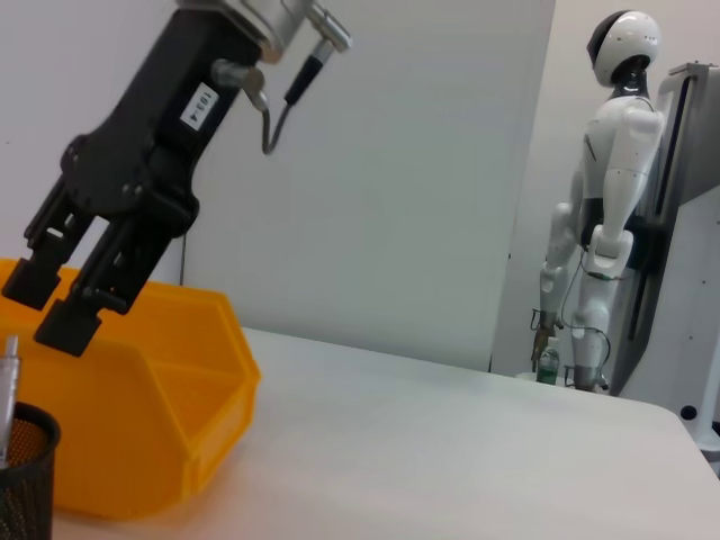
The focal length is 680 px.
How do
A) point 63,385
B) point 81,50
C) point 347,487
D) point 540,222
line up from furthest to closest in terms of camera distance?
point 540,222
point 81,50
point 347,487
point 63,385

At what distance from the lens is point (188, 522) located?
43.1 cm

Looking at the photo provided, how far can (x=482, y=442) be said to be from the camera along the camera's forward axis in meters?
0.60

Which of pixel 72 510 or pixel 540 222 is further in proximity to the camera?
pixel 540 222

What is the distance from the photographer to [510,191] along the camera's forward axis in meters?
0.76

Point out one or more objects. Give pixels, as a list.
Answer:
- pen [9, 377]

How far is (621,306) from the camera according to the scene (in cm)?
190.8

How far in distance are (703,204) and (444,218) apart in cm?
131.1

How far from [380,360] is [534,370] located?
1.67 metres

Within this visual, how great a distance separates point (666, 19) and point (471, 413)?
6.530 ft

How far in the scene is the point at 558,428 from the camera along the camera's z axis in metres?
0.65

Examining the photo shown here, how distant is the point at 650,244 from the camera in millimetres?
1859

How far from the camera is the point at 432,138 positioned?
2.510 ft

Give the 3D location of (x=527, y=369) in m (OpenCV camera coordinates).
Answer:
(0.638, 0.355, 2.520)

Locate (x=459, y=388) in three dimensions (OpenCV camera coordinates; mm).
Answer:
(111, 121, 716)

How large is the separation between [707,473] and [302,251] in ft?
1.55

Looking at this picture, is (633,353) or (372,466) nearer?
(372,466)

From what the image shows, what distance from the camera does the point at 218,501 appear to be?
1.502ft
